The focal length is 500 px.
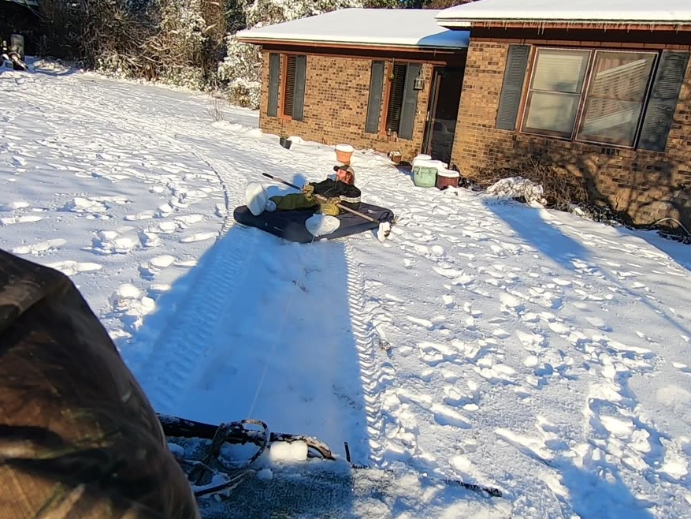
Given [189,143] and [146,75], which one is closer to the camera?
[189,143]

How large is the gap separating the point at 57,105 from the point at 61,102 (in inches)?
29.3

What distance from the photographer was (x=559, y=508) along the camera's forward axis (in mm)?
2699

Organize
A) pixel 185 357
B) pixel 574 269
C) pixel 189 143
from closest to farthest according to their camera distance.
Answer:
pixel 185 357
pixel 574 269
pixel 189 143

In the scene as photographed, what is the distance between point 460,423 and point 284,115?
1348 cm

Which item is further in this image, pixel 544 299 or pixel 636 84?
pixel 636 84

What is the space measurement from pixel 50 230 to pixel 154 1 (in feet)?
90.7

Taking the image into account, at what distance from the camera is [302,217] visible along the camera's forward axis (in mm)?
6539

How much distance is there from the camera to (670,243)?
8020mm

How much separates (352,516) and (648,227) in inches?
341

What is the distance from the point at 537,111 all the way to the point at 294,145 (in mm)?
6655

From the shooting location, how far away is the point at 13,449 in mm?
910

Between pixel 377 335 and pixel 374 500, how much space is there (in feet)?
7.17

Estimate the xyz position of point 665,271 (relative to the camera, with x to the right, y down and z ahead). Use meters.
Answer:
(4.27, 0.16, 6.62)

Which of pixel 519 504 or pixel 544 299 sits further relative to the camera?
pixel 544 299

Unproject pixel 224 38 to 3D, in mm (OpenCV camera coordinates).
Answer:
(-6193, -11398, 26108)

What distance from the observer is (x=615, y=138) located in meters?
8.97

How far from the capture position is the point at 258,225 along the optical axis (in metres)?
6.24

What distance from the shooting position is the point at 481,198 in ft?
31.6

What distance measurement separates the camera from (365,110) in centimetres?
1353

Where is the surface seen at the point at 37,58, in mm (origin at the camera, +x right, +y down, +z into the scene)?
(-16895, -11014, 28013)

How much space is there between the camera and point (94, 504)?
0.93 metres

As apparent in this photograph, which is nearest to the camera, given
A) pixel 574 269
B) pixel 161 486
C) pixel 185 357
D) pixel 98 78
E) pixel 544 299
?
pixel 161 486
